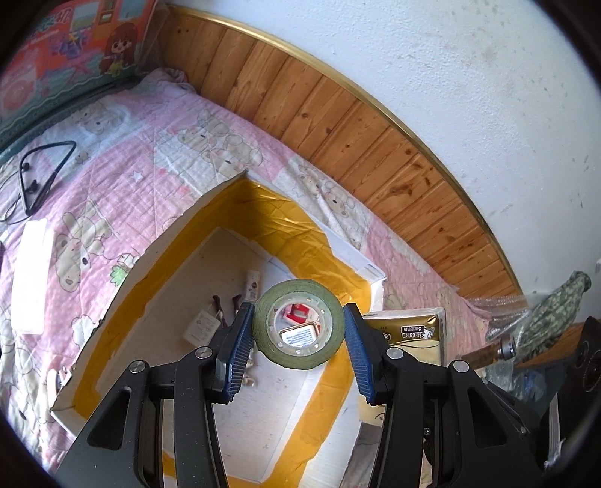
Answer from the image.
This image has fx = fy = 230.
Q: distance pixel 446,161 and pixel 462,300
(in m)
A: 0.54
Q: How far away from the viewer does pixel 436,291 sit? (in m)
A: 0.60
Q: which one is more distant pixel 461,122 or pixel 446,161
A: pixel 446,161
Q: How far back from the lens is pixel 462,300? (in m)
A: 0.69
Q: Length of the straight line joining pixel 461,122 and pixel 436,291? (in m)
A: 0.47
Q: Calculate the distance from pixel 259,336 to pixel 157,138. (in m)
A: 0.43
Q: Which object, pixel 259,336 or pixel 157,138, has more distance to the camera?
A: pixel 157,138
